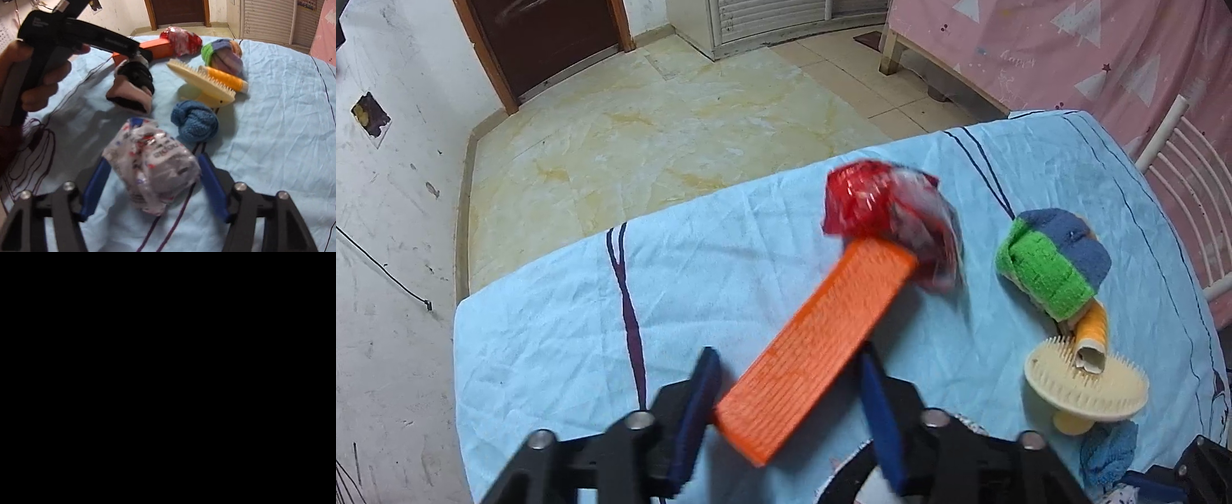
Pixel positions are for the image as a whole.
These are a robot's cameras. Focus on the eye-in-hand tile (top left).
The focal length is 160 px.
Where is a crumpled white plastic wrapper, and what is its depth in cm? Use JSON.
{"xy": [152, 163], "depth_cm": 9.2}
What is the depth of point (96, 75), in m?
0.24
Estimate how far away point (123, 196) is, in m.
0.12
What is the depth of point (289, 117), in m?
0.12
